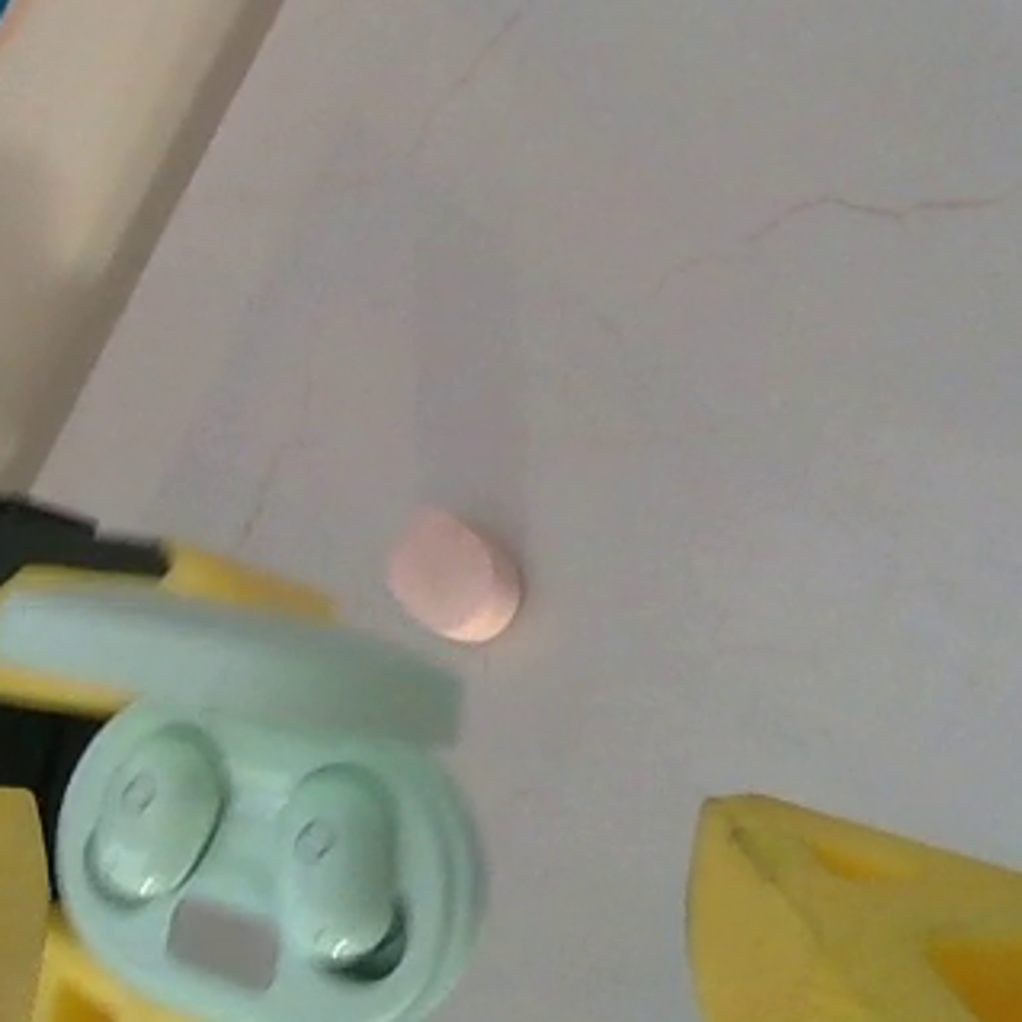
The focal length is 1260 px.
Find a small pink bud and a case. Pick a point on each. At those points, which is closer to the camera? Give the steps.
Small pink bud: at (456, 575), depth ≈ 48.3 cm
Case: at (267, 866), depth ≈ 15.5 cm
Comparison: 15.5 < 48.3
Answer: case
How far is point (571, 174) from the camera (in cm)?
55.5
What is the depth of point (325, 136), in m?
0.693
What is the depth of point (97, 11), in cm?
76.8
